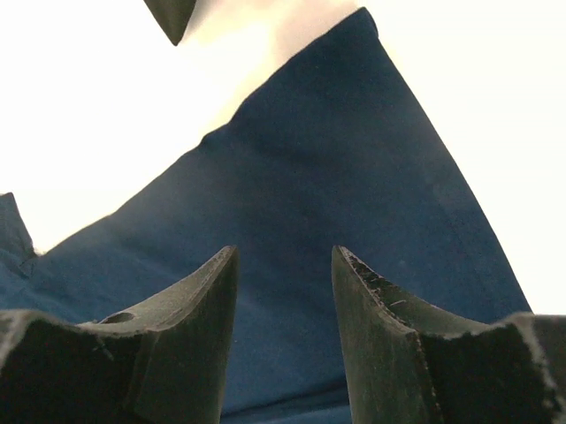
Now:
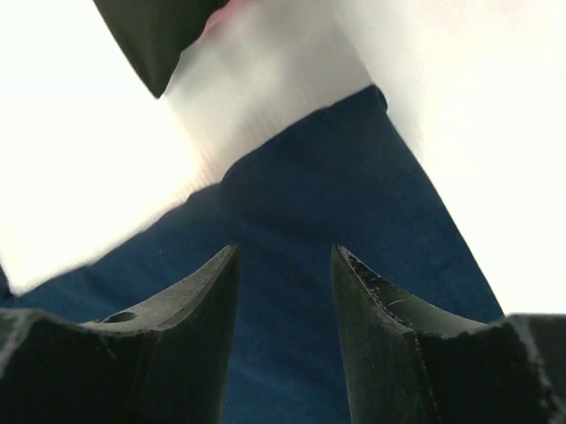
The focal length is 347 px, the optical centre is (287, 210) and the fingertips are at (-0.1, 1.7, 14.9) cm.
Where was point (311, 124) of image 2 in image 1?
[311, 52]
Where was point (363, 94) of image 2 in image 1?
[355, 16]
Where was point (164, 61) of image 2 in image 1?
[183, 8]
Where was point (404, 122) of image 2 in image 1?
[396, 50]
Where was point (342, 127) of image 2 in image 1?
[340, 54]
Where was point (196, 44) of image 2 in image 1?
out of view
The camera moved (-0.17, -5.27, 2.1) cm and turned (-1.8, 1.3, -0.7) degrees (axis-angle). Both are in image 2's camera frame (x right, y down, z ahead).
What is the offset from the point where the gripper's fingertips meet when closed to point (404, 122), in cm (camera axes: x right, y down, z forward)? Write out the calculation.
Same point in image 1: (396, 50)
Lens distortion: small
Without the rotation = (396, 50) rotated by (1.8, -1.3, 0.7) degrees = (391, 39)
Shift in y = 39 - 122 = -83 px
Pixels from centre = 39 - 210 = -171 px
Depth = (focal length * move down - pixels from centre * move ahead) / shift = (347 * (-5.27) - (-171) * 2.1) / (-83) = (-1828.69 - (-359.1)) / (-83) = -1469.59 / (-83) = 17.7 cm
Right of the camera = (x - centre x) * depth / focal length = (404 - 287) * 17.7 / 347 = 6.0 cm
Down from the camera = (y - centre y) * depth / focal length = (122 - 210) * 17.7 / 347 = -4.5 cm
From the fingertips = (right, down, depth) - fingertips = (6.0, -4.5, 17.7) - (-0.1, 1.7, 14.9) = (6.1, -6.2, 2.8) cm
Between the fingers? no
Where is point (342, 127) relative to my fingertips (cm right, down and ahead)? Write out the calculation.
Same point in image 1: (340, 54)
Lens distortion: small
Without the rotation = (340, 54) rotated by (1.8, -1.3, 0.7) degrees = (335, 42)
Shift in y = 42 - 127 = -85 px
Pixels from centre = 42 - 210 = -168 px
Depth = (focal length * move down - pixels from centre * move ahead) / shift = (347 * (-5.27) - (-168) * 2.1) / (-85) = (-1828.69 - (-352.8)) / (-85) = -1475.89 / (-85) = 17.4 cm
Right of the camera = (x - centre x) * depth / focal length = (342 - 287) * 17.4 / 347 = 2.8 cm
Down from the camera = (y - centre y) * depth / focal length = (127 - 210) * 17.4 / 347 = -4.2 cm
From the fingertips = (right, down, depth) - fingertips = (2.8, -4.2, 17.4) - (-0.1, 1.7, 14.9) = (2.9, -5.9, 2.5) cm
Between the fingers? no
